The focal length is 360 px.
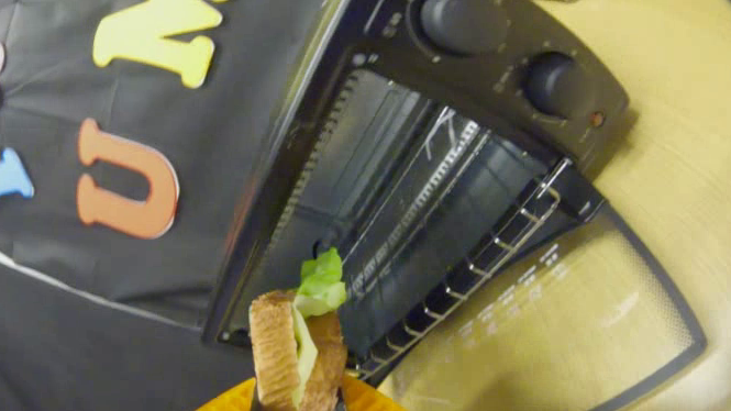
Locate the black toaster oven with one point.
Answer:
(463, 121)

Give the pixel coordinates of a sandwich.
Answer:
[296, 373]

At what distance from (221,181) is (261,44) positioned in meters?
0.36

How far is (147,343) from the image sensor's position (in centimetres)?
85.5

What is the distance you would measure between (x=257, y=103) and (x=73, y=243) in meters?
0.80

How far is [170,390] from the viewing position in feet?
2.45

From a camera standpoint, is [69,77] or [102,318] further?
[102,318]

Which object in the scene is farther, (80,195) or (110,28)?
(80,195)

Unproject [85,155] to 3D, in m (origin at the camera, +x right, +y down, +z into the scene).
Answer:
(-0.711, -0.177, 0.724)

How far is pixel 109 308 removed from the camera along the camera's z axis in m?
0.91

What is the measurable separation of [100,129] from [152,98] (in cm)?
18.6

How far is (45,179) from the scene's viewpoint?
0.75 metres

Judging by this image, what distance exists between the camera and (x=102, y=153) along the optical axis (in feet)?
2.37

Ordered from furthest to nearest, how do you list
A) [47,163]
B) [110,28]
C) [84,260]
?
[84,260]
[47,163]
[110,28]

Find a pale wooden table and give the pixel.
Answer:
(704, 154)

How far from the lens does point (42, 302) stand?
31.21 inches

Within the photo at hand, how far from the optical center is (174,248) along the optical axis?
86.2 cm

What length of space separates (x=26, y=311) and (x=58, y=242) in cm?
30.4

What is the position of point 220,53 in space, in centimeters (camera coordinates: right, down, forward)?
(-27.0, -36.1, 62.4)

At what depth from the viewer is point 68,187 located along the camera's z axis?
766mm
